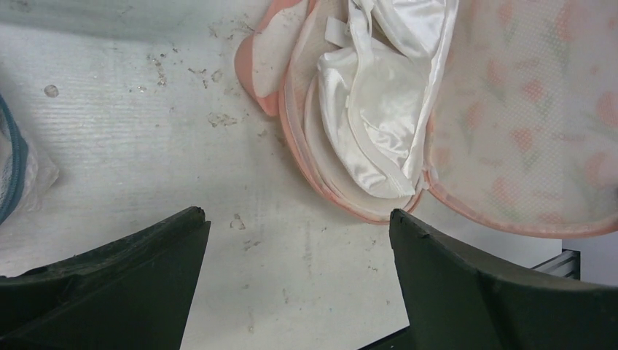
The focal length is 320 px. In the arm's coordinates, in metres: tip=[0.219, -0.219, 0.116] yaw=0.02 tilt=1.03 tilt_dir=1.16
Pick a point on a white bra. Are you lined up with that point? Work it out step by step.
White bra: pixel (372, 117)
Where the gripper would land if it went straight down: (222, 201)
Offset right in the picture ≈ 0.115 m
Offset up in the picture ≈ 0.070 m
Picture right, in the arm's axes = (cos(yaw), sin(yaw)) = (cos(0.02), sin(0.02)) = (1.000, 0.020)
Picture up, in the arm's axes = (-sin(yaw), cos(yaw)) = (-0.020, 1.000)
Move = offset right × picture right + offset up × picture up = 0.115 × (1.000, 0.020) + 0.070 × (-0.020, 1.000) = (0.114, 0.072) m
Target = tip + move = (0.219, -0.219) + (0.114, 0.072) = (0.333, -0.147) m
Distance to move = √(0.114² + 0.072²) = 0.135 m
Lined up (within 0.02 m)? 0.135 ≥ 0.02, so no
